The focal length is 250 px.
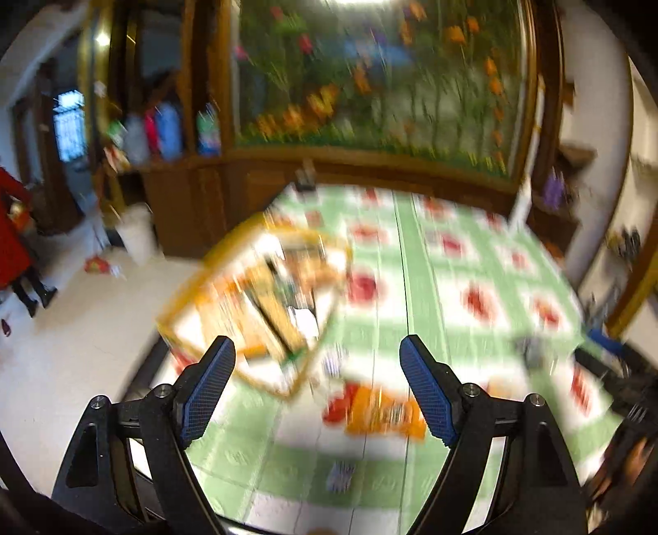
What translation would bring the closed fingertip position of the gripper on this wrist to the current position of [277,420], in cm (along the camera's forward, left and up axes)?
(10.1, 4.1, -12.4)

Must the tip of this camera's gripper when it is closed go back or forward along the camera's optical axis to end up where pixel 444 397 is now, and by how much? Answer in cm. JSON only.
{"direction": "back", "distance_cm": 6.3}

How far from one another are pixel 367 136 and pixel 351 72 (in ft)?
1.244

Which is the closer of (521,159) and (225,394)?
(225,394)

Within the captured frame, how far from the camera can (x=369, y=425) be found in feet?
0.752

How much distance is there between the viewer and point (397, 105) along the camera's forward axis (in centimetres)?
109.8

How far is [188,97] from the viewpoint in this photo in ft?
3.624

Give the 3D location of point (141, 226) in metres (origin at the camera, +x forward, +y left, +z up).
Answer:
(1.466, 1.240, 0.310)

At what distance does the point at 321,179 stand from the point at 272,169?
0.283 m

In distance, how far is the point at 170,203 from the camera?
1.380 meters

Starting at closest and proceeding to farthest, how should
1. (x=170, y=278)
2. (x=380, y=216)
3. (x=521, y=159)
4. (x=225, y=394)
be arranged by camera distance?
(x=225, y=394) → (x=380, y=216) → (x=521, y=159) → (x=170, y=278)

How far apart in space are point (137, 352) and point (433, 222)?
1436mm

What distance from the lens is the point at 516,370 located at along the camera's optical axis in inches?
10.33

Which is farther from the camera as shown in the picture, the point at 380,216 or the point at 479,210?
the point at 479,210

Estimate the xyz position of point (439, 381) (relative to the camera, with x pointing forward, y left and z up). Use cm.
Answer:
(7.6, -4.3, -3.9)

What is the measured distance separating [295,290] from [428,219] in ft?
1.472

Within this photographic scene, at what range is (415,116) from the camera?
111.6 cm

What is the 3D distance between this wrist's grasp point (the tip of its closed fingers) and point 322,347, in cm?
19.0

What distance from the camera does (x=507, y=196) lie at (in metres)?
1.158

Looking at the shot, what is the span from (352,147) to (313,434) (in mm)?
1356

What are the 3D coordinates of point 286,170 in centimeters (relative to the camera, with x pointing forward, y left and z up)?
(132.8, 16.7, 55.1)

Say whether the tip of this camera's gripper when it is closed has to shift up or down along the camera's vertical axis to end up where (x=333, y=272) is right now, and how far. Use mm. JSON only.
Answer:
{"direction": "up", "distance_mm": 32}

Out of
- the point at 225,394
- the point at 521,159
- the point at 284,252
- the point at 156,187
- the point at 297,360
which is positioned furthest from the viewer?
the point at 156,187

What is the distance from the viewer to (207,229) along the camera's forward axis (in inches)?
59.49

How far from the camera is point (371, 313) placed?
0.359 meters

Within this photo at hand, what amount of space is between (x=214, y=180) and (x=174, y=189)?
264 mm
